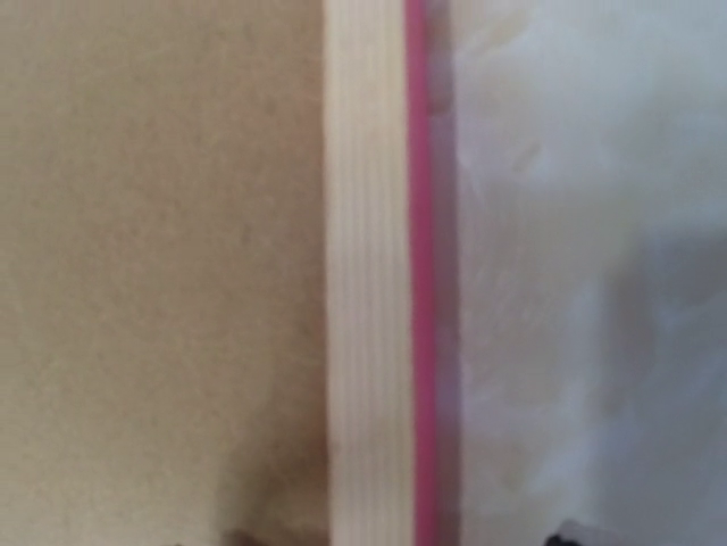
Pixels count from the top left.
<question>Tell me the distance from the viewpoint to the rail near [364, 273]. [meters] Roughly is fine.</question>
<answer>0.09 meters</answer>
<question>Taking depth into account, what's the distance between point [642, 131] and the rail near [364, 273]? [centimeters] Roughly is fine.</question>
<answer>5 centimeters</answer>
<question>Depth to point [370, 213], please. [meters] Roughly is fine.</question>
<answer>0.09 meters</answer>
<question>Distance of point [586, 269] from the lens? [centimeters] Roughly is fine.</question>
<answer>10 centimeters</answer>
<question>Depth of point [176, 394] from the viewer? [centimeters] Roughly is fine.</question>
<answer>10 centimeters</answer>
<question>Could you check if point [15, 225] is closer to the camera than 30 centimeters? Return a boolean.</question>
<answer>true</answer>
